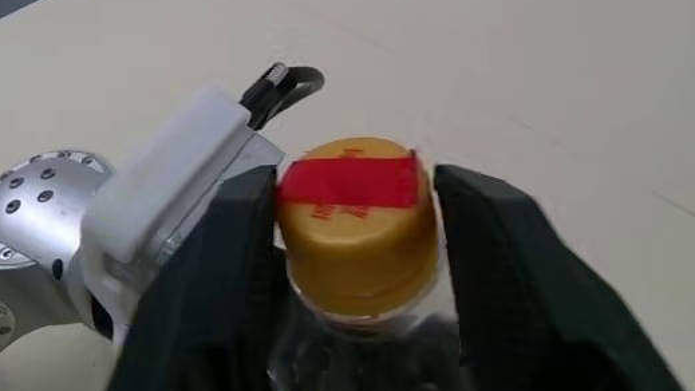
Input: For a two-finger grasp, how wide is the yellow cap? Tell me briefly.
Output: About 2.6 cm, judging by the image.
